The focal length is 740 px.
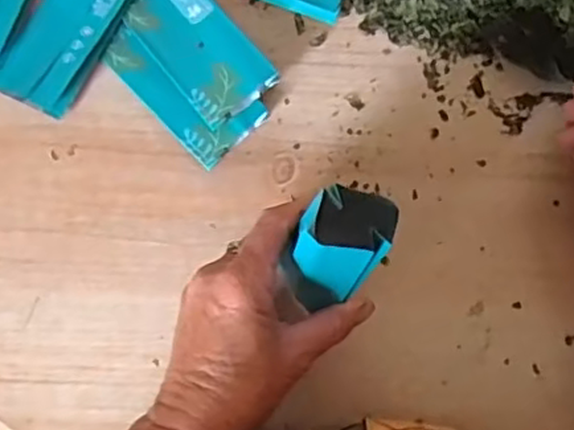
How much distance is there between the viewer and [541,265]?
1.509 ft

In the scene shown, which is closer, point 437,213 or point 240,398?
point 240,398

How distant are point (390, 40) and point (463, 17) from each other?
50 mm

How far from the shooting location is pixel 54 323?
460 mm

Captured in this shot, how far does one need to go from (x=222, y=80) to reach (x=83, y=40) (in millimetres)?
97

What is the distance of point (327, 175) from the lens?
0.47m

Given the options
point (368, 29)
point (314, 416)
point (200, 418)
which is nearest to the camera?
point (200, 418)

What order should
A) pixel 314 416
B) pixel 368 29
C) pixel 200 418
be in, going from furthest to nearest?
pixel 368 29, pixel 314 416, pixel 200 418

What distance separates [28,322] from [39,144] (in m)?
0.11

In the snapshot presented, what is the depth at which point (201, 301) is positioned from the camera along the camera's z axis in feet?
1.21

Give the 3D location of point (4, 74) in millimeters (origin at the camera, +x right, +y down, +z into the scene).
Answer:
(-182, -90, 480)

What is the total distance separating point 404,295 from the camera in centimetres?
45.9

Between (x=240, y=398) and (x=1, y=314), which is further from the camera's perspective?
(x=1, y=314)

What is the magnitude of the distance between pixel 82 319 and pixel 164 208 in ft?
0.28

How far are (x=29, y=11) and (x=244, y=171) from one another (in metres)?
0.18

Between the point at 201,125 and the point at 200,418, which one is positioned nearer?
the point at 200,418

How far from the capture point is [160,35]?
1.604 feet

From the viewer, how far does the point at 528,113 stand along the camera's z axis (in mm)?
477

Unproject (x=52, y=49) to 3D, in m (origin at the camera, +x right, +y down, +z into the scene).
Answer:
(-0.152, -0.108, 0.483)

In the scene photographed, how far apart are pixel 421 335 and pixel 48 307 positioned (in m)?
0.23

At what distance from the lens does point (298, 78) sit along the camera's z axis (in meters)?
0.49

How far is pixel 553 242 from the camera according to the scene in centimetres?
46.2

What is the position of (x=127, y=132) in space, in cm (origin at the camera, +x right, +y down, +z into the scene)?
(-10.3, -5.3, 48.2)
